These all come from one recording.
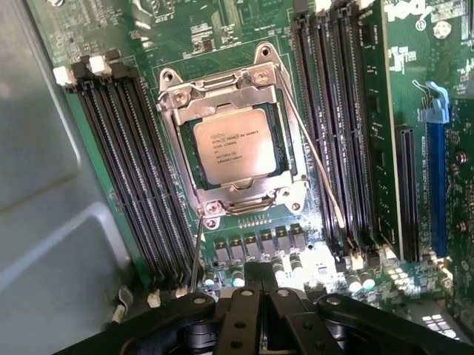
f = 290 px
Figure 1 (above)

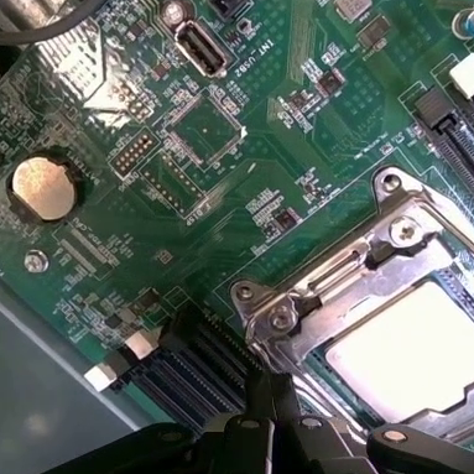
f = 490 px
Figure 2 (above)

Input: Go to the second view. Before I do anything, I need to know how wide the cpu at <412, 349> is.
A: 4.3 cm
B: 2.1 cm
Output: A
